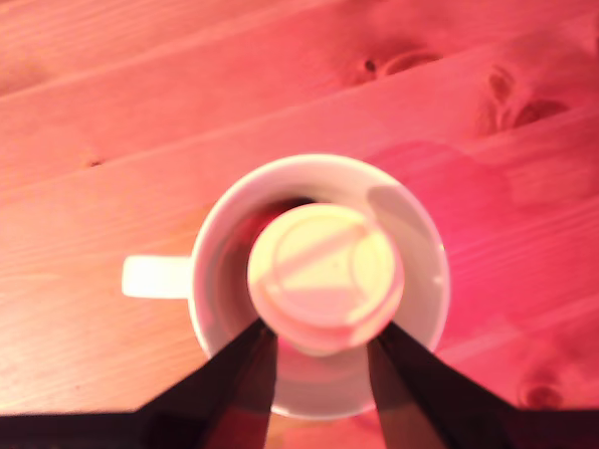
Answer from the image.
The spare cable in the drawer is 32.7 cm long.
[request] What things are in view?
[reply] Mug, small capsule-like object, gripper fingers, wooden surface
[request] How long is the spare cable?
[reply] 32.7 cm
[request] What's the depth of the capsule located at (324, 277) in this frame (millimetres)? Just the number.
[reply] 99
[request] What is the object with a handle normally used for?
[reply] It is normally used for drinking hot drinks.
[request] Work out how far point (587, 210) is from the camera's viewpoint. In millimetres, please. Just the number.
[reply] 233
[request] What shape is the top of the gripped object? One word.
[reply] Round
